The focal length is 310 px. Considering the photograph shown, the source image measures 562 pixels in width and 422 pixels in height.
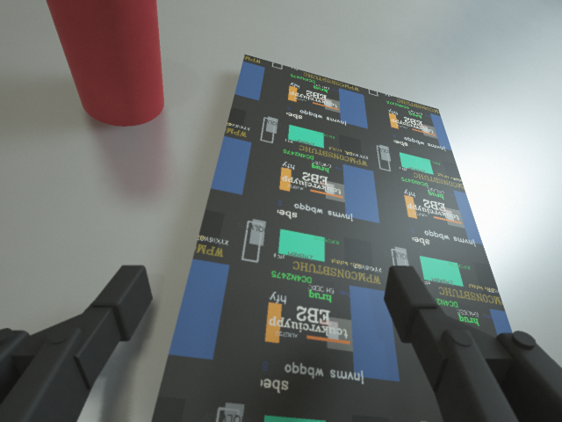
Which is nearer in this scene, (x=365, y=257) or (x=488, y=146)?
(x=365, y=257)

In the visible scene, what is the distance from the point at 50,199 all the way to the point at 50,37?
4.58 inches

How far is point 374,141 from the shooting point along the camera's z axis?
18.5cm

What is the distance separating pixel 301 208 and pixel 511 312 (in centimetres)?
12.1

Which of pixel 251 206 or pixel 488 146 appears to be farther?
pixel 488 146

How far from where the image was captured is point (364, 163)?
6.79 inches

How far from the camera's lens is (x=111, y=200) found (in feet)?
0.45

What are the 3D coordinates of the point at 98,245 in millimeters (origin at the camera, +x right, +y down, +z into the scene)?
(-73, 14, 125)

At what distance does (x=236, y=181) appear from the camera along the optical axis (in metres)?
0.14

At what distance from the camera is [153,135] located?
0.16m

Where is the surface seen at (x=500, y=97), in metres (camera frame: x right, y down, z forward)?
(0.202, -0.105, 0.285)

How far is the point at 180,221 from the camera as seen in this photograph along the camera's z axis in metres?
0.14

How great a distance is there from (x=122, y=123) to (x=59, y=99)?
3.5 centimetres

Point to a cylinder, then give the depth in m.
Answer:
(112, 57), 0.129 m

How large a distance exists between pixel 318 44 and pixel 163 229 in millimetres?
205

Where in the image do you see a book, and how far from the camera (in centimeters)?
[321,258], 13.3 centimeters

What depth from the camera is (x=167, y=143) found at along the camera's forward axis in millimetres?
161

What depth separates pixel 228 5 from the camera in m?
0.25

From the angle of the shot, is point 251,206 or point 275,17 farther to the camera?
point 275,17
